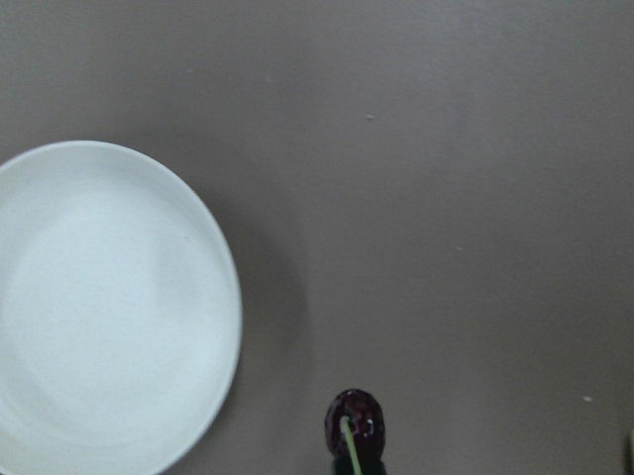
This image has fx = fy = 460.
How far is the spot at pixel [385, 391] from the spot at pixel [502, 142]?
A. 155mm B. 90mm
A
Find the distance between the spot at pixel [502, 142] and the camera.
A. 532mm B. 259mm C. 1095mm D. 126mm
B
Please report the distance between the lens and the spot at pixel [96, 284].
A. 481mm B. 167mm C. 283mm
C
